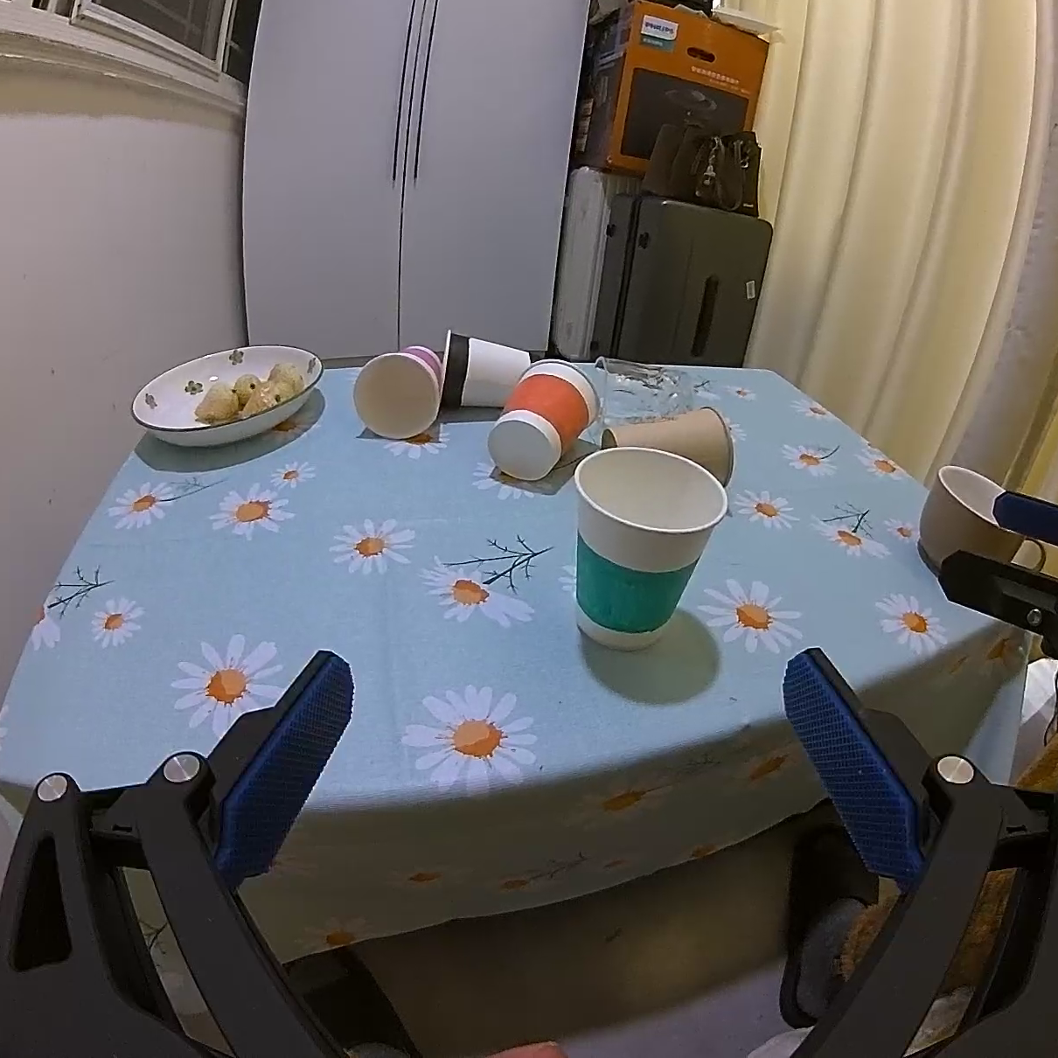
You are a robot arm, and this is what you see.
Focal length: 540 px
The longest side of the teal-banded paper cup @ (649,507) is approximately 10.4 centimetres.
The width across the teal-banded paper cup @ (649,507) works out to 6.1 centimetres.
The distance from the camera to the beige mug @ (960,511) is 34.2 centimetres.
In camera coordinates, the tan cup @ (698,436) has a depth of 39.2 centimetres.
